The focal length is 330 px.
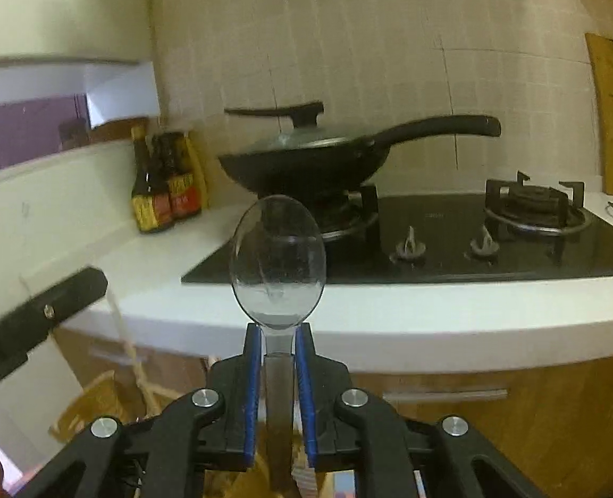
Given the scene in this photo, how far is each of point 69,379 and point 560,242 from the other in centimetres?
96.0

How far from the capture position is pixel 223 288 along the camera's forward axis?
41.7cm

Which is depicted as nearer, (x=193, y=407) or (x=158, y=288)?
(x=193, y=407)

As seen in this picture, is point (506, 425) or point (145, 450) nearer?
point (145, 450)

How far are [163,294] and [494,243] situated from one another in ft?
1.460

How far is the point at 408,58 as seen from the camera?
0.691 meters

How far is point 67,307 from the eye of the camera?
4.86 inches

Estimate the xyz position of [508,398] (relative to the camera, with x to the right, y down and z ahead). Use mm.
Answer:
(241, 171, 300)

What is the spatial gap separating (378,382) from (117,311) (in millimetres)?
349

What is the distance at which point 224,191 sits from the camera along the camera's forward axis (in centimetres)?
94.5

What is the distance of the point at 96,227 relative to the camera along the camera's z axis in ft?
2.146

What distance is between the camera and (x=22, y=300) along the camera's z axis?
1.475 feet

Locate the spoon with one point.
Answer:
(277, 267)

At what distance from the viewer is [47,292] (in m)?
0.120

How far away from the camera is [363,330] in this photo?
296mm

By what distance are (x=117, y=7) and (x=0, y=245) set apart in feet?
2.405

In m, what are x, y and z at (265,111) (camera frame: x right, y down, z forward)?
(-0.072, -0.254, 0.564)

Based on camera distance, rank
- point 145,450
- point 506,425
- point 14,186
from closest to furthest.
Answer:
point 145,450, point 506,425, point 14,186
